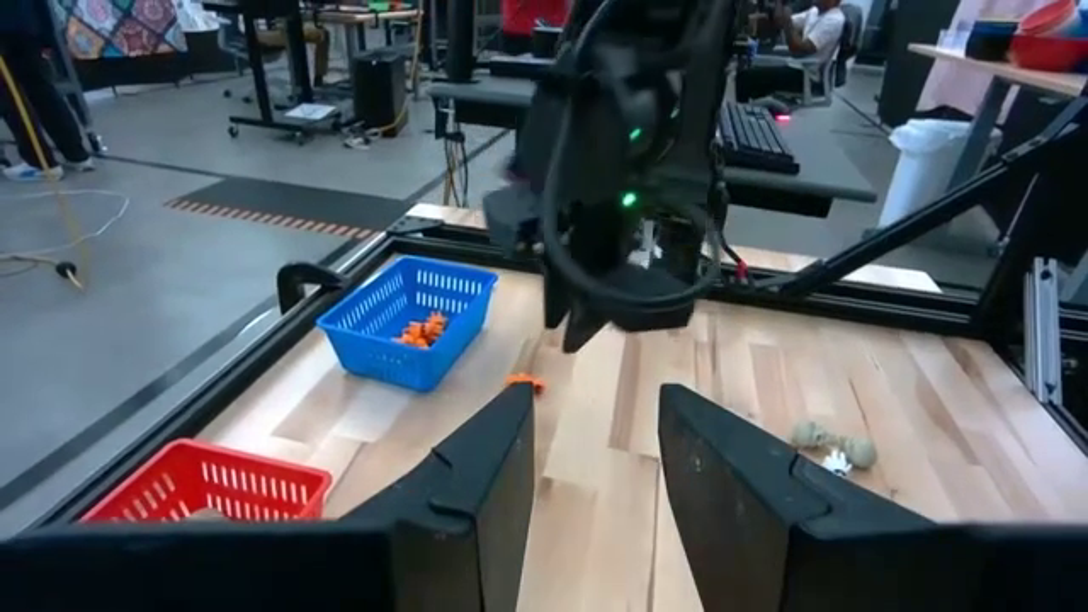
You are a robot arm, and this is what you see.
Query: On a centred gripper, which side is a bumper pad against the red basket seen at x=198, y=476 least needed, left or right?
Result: right
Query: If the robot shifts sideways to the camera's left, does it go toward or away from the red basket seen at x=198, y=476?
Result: toward
